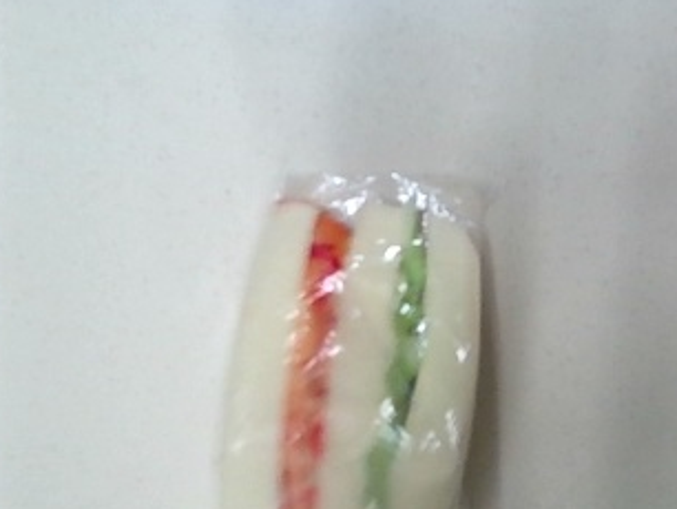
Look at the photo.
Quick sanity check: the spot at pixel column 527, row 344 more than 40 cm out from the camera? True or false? False
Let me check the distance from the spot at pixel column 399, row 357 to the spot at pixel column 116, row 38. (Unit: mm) I get 108 mm.
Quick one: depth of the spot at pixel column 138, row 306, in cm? Around 22 cm.
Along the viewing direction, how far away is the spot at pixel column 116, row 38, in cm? Maybe 21 cm.
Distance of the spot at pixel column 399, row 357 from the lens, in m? Close to 0.16 m.
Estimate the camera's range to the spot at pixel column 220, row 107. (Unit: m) Somewhere near 0.21 m.
